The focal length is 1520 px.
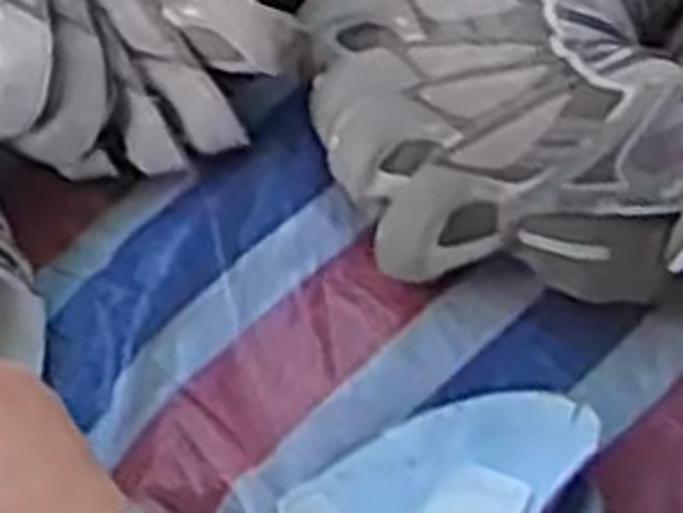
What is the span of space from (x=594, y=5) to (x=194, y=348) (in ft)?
1.146

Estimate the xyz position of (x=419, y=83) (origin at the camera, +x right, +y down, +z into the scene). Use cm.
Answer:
(5.1, -11.6, 104.5)

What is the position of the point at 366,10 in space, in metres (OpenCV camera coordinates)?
(0.016, -0.172, 1.077)

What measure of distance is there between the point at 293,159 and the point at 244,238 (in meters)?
0.073

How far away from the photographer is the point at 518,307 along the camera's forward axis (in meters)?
1.074

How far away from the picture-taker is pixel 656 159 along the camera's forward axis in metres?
0.996

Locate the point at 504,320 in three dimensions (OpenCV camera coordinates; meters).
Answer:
(0.110, 0.045, 1.072)

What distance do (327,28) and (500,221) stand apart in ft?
0.619

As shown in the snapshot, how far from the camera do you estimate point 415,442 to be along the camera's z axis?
1025 mm

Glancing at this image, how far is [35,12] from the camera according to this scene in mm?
981

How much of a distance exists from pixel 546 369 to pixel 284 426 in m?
0.188

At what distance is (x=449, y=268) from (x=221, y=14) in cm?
22.8

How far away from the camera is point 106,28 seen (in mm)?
1009

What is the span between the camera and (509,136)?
1014mm

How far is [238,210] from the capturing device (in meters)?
1.078

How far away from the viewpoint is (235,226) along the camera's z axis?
3.522 ft

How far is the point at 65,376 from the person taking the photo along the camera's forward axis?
1022 mm
